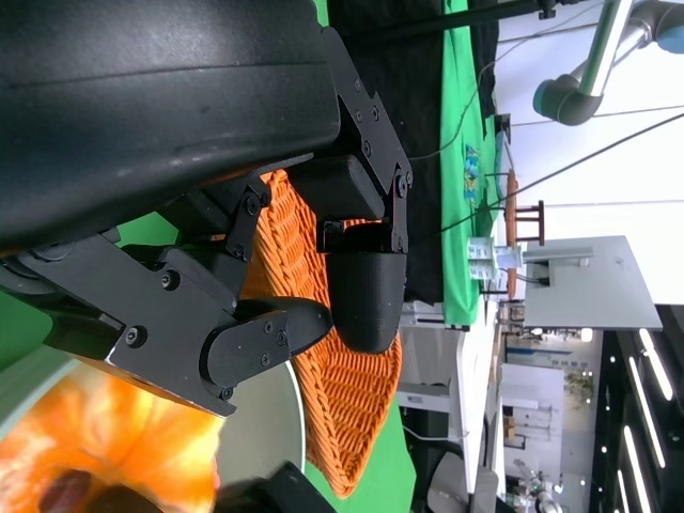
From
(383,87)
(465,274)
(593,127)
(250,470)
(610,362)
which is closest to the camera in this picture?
(250,470)

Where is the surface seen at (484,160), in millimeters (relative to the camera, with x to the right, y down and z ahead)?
(391, -278, 1200)

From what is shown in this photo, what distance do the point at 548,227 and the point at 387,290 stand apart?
2.138 m

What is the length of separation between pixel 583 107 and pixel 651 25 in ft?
1.160

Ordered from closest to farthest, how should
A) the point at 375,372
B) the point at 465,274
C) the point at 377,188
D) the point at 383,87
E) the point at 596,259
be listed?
1. the point at 377,188
2. the point at 375,372
3. the point at 383,87
4. the point at 465,274
5. the point at 596,259

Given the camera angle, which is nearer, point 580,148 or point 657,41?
point 657,41

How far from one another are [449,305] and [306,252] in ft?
2.130

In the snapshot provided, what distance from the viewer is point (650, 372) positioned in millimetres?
4883

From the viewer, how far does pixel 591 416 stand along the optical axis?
16.883 ft

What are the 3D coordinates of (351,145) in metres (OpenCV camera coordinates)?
(0.001, -0.032, 0.119)

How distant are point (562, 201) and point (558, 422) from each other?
4467mm

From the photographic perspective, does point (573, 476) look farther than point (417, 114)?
Yes

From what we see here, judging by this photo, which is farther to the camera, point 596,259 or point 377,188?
point 596,259

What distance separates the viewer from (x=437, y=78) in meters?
0.775

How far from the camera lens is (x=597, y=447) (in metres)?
5.088

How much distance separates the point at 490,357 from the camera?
166.4 centimetres

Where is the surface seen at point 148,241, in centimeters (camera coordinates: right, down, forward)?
(-13.4, -1.1, 27.8)

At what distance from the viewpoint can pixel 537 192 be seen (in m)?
1.948

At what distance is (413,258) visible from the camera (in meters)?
0.980

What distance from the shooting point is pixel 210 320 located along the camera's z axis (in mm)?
94

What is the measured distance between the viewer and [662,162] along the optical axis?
1.684 meters

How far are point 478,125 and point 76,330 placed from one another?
3.514 ft

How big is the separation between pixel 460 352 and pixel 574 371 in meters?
5.064
